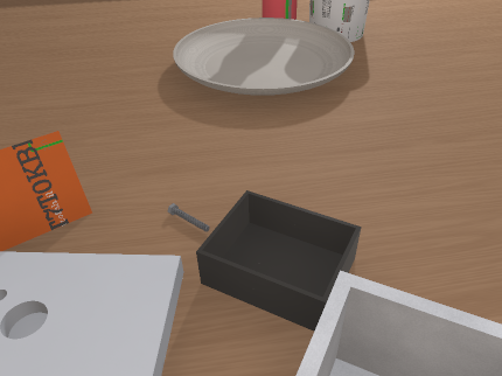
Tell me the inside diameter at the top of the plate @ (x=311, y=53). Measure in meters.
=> approximately 0.20 meters
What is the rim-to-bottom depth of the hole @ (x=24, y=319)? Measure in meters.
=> approximately 0.01 meters
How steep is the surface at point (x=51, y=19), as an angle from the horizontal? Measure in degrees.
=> approximately 0 deg
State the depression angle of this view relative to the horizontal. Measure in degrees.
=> approximately 39 deg
